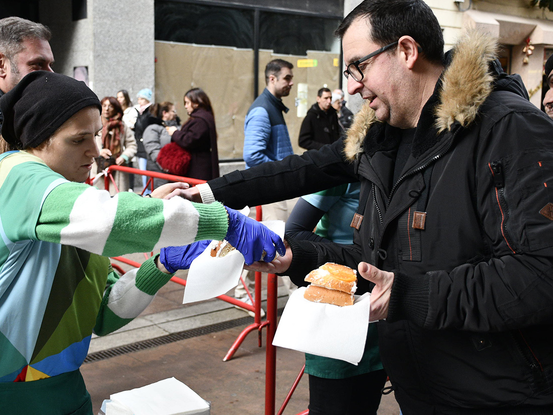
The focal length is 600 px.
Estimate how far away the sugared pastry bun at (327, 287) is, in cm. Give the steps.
Edge pixels: (304, 279), (356, 279)
Actual size ≈ 16.4 cm
Apparent size = 356 − 304 = 52 px
Depth = focal length × actual size / apparent size = 600 × 16.4 / 52 = 189.2 cm
